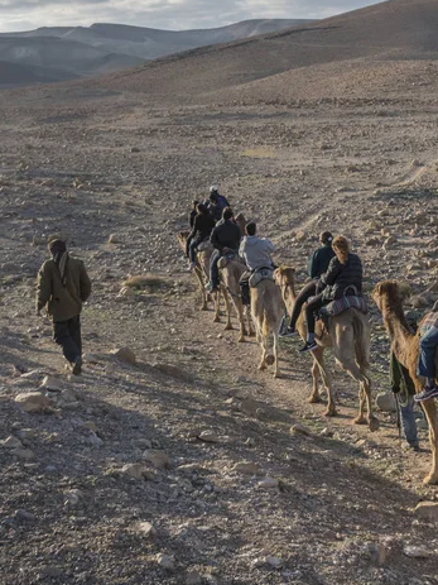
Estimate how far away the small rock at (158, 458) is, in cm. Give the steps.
Endpoints: (144, 450), (169, 467)
Physical span ≈ 26.4 cm
Span in pixels = √((169 − 144)² + (467 − 450)²) = 30 px
Focal length ≈ 860 px
Depth = focal length × physical span ÷ span in pixels = 860 × 26.4 ÷ 30 = 756.8 cm
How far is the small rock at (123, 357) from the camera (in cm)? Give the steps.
Endpoints: (111, 351), (136, 361)
Physical span ≈ 39.1 cm
Span in pixels = √((136 − 111)² + (361 − 351)²) = 27 px
Depth = focal length × physical span ÷ span in pixels = 860 × 39.1 ÷ 27 = 1245.4 cm
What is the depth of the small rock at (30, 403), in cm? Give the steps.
Endpoints: (14, 402), (50, 402)
Physical span ≈ 35.7 cm
Span in pixels = 50 − 14 = 36 px
Depth = focal length × physical span ÷ span in pixels = 860 × 35.7 ÷ 36 = 852.8 cm
